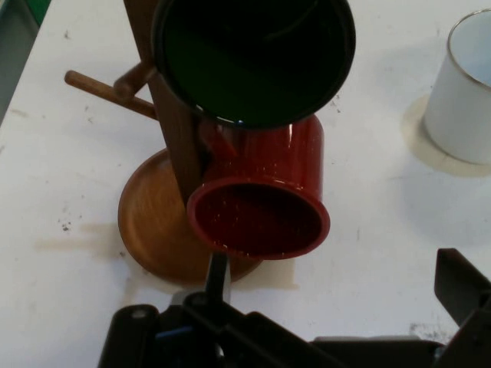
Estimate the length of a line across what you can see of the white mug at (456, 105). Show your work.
Physical size ≈ 12.1 cm
Edge pixels: (456, 24), (456, 158)
Size in the image = 158 - 24 = 134 px
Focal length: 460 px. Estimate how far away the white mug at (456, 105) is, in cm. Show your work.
Depth = focal length · physical size / size in the image = 460 · 12.1 / 134 = 41.5 cm
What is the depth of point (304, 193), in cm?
28.9
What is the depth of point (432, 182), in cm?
43.1
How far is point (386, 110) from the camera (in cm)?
48.2
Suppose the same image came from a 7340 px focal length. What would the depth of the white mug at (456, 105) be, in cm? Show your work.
Depth = focal length · physical size / size in the image = 7340 · 12.1 / 134 = 662.8 cm
